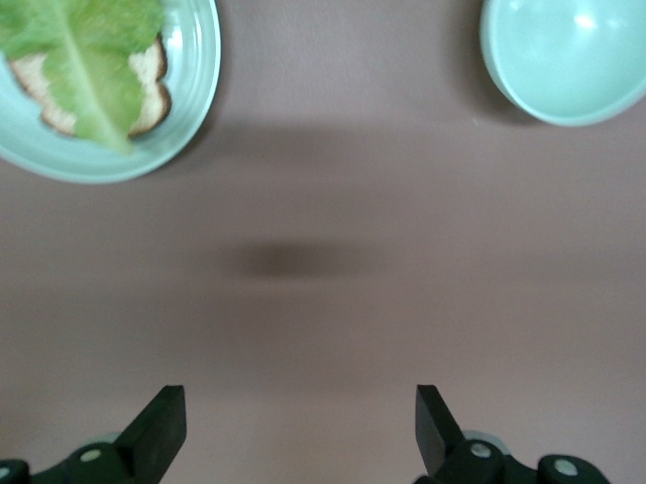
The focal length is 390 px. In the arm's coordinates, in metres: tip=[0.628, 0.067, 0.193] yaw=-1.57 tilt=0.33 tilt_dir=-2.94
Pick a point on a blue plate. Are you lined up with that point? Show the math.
Blue plate: pixel (30, 145)
Spot straight below the gripper: (298, 230)
Offset right in the image ≈ -0.193 m
Offset up in the image ≈ 0.081 m
Image right, in the arm's axes = (cos(yaw), sin(yaw)) = (cos(-1.57), sin(-1.57)) = (0.001, -1.000)
Image up, in the arm's axes = (-sin(yaw), cos(yaw)) = (1.000, 0.001)
Move = offset right × image right + offset up × image up = -0.193 × (0.001, -1.000) + 0.081 × (1.000, 0.001) = (0.081, 0.193) m
Target = tip + move = (0.628, 0.067) + (0.081, 0.193) = (0.709, 0.260) m
Length of the move = √(0.081² + 0.193²) = 0.209 m
Lined up (within 0.02 m)? 0.209 ≥ 0.02, so no
